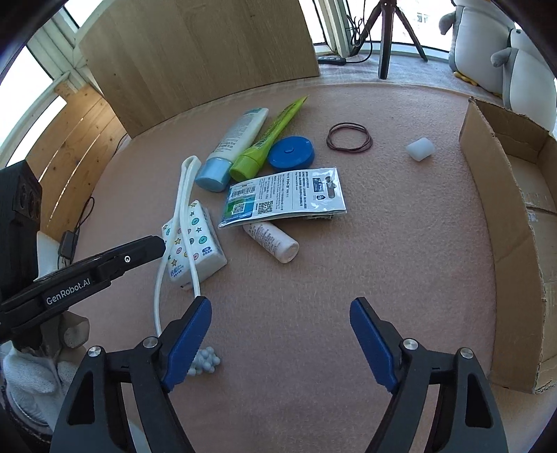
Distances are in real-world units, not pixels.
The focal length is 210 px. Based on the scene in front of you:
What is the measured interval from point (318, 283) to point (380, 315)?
5.2cm

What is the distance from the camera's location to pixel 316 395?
0.396 feet

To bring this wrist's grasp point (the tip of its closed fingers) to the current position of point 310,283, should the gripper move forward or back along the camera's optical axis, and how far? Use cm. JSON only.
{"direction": "forward", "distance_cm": 2.8}

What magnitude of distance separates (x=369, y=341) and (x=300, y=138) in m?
0.197

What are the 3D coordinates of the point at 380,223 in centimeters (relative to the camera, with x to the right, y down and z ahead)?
(8.0, -1.3, 15.8)

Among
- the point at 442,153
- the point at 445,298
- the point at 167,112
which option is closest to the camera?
the point at 445,298

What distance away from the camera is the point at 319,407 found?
11.6cm

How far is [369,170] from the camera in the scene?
0.181 meters

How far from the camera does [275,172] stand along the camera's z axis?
214mm

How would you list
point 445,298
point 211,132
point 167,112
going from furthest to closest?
1. point 167,112
2. point 211,132
3. point 445,298

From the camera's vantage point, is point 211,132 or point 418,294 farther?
point 211,132

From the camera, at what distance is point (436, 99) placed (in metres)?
0.195

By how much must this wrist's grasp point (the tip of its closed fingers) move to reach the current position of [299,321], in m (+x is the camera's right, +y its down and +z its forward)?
(0.013, 0.022, 0.018)

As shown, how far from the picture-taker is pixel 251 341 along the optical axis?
15.2cm

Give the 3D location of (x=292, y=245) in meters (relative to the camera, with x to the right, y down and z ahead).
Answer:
(0.009, 0.003, 0.159)

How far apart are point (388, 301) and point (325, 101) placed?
0.851 feet

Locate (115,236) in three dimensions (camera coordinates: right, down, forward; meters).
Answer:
(-0.267, -0.008, 0.276)

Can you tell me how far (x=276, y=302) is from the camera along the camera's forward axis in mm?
159

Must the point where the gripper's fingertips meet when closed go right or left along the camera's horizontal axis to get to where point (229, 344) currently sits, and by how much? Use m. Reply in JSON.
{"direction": "left", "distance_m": 0.041}

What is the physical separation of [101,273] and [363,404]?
0.215 m

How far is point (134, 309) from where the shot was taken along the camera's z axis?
20.3 centimetres

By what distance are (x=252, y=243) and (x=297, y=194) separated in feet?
0.188

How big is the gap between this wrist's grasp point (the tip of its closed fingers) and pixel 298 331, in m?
0.035

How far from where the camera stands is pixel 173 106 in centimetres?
37.3

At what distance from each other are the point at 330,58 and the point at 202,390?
534 millimetres

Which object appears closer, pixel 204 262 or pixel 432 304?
pixel 432 304

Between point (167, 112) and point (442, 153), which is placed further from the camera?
point (167, 112)
